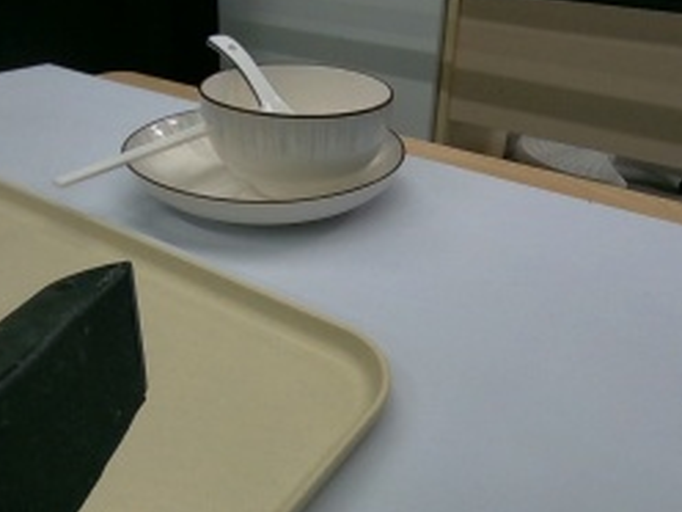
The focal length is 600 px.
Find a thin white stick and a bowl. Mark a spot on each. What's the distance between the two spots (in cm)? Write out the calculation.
Thin white stick: at (180, 139), depth ≈ 38.3 cm
Bowl: at (295, 152), depth ≈ 32.3 cm
Offset in the image plane ≈ 8.3 cm
Depth offset = 38.3 − 32.3 = 6.0 cm
Straight-line distance = √(offset in the image plane² + depth offset²) = √(8.3² + 6.0²) = 10.2 cm
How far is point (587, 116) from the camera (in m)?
1.34
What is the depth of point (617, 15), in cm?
121.3
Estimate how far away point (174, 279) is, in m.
0.29
